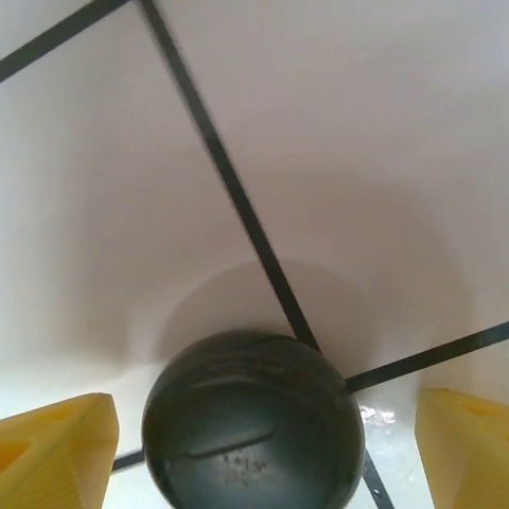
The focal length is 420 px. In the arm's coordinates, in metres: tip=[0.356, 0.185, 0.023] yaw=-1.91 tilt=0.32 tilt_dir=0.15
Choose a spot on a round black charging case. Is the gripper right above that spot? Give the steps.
Round black charging case: at (252, 419)
Where the gripper would land: (265, 413)
Error right in the picture ≈ -0.001 m
Error up in the picture ≈ 0.004 m
Picture right, in the arm's axes = (cos(yaw), sin(yaw)) = (cos(-1.91), sin(-1.91)) = (-0.333, -0.943)
Picture up, in the arm's axes = (-sin(yaw), cos(yaw)) = (0.943, -0.333)
Move = error right × picture right + error up × picture up = -0.001 × (-0.333, -0.943) + 0.004 × (0.943, -0.333) = (0.004, 0.000) m
Goal = tip + move = (0.356, 0.185) + (0.004, 0.000) = (0.360, 0.185) m
Length of the move = √(0.004² + 0.000²) = 0.004 m
Lined up (within 0.02 m)? 0.004 < 0.02, so yes
